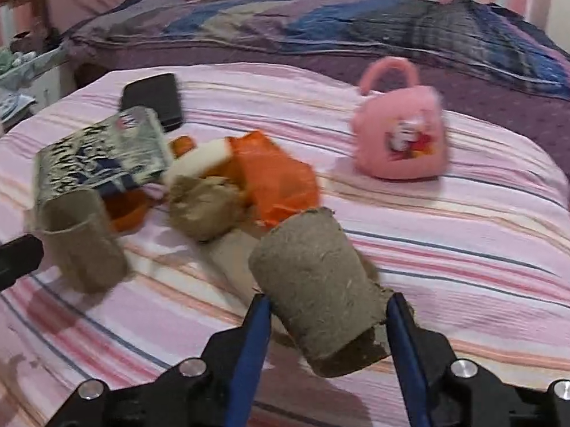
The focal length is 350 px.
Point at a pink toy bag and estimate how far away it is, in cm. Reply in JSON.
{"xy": [399, 132], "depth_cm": 26.0}
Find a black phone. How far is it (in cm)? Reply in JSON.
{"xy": [157, 93], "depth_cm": 39.9}
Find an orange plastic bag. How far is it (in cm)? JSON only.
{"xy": [282, 186], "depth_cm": 24.2}
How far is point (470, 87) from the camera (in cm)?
74.4
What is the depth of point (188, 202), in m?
0.209
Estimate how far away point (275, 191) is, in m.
0.239
